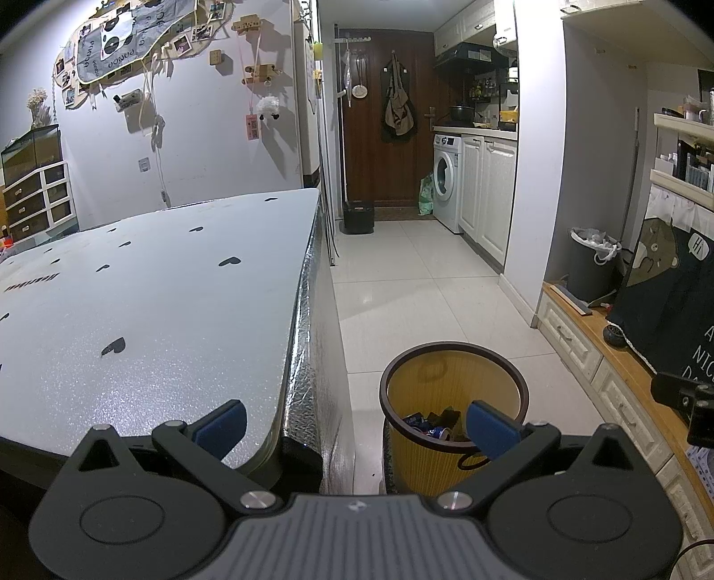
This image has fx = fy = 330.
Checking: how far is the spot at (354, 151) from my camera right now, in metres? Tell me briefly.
The spot at (354, 151) is at a depth of 2.883 metres.
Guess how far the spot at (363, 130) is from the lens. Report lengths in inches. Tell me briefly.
The spot at (363, 130) sits 109.4 inches from the camera.
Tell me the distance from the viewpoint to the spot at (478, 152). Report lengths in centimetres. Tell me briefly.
In this image, the depth of the spot at (478, 152) is roughly 190.2 centimetres.
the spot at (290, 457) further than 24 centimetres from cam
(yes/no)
No.
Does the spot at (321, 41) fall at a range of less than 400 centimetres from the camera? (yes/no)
Yes.
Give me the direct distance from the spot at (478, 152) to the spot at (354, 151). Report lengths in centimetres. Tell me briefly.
distance from the spot at (478, 152) to the spot at (354, 151) is roughly 138.6 centimetres
